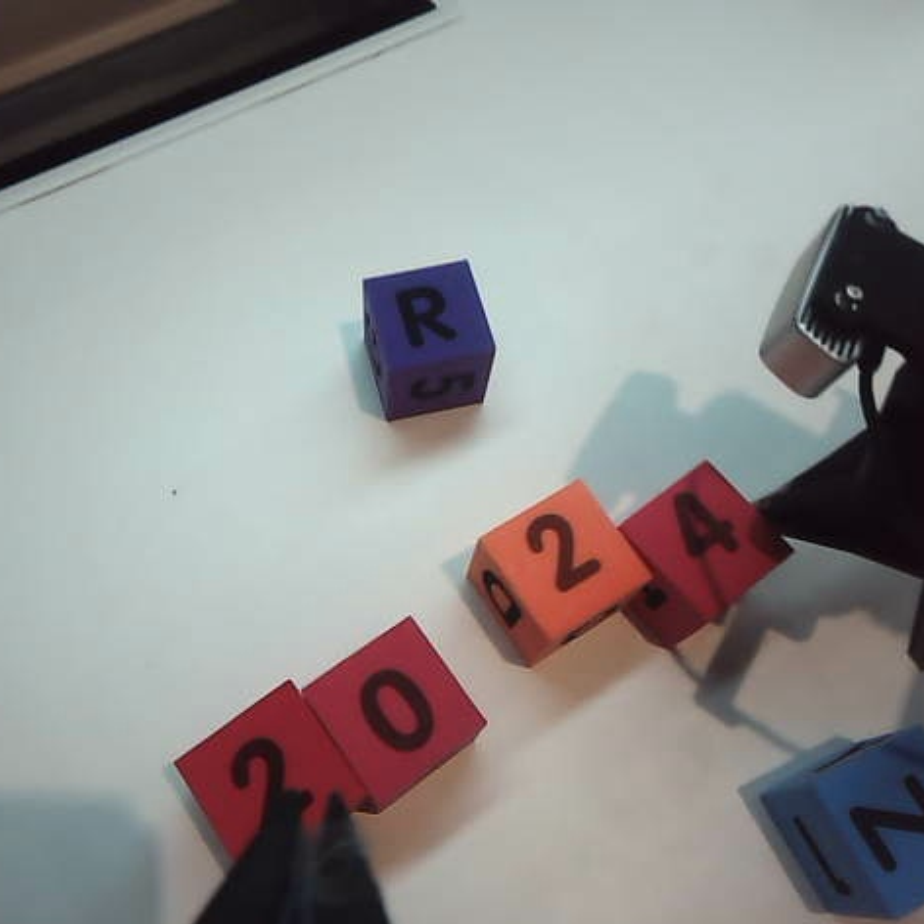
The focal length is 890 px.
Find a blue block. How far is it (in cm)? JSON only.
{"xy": [881, 827], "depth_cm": 31.8}
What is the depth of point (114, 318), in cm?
45.4
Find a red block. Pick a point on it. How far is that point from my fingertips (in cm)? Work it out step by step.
Where the fingertips would meet: at (309, 828), depth ≈ 9.5 cm
Red block: at (400, 715), depth ≈ 33.0 cm
Ahead = object depth - fingertip depth = 33.0 - 9.5 = 23.5 cm
Right of the fingertips ≈ 1.1 cm
Down from the fingertips ≈ 5.2 cm
Distance = √(ahead² + right² + down²) = √(23.5² + 1.1² + 5.2²) = 24.1 cm
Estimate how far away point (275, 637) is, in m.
0.390
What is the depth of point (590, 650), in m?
0.392
